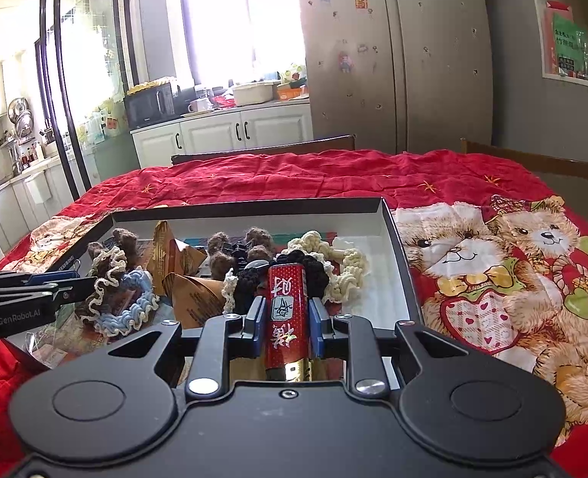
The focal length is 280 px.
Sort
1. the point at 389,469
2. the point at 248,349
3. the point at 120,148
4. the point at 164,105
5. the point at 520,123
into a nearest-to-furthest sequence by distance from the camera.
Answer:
the point at 389,469, the point at 248,349, the point at 520,123, the point at 164,105, the point at 120,148

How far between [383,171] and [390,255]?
245 millimetres

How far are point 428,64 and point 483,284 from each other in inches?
48.46

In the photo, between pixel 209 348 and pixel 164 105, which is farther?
pixel 164 105

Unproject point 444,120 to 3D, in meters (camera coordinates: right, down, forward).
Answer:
(0.701, -0.543, 1.109)

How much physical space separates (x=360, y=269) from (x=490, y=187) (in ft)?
0.893

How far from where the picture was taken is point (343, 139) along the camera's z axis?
0.565 metres

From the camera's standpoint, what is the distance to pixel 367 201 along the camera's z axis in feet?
0.834

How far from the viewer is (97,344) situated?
0.558ft

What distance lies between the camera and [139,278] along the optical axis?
0.205 metres

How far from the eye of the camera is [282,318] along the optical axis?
4.89 inches

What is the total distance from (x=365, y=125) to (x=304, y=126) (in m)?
0.489

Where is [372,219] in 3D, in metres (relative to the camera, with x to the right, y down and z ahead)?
(0.072, -0.018, 0.256)

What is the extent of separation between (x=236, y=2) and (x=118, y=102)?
1199 millimetres

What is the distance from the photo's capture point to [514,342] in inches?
5.31

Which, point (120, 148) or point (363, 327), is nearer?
point (363, 327)

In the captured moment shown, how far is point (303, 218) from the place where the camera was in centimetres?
26.9

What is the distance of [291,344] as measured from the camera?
11.3 cm

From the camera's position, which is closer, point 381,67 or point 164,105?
point 381,67

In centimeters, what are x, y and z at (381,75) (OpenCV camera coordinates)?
(39.1, -71.9, 106.8)

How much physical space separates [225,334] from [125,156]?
2293mm

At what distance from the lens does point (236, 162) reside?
50.7 centimetres

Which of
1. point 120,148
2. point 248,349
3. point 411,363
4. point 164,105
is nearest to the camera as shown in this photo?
point 411,363
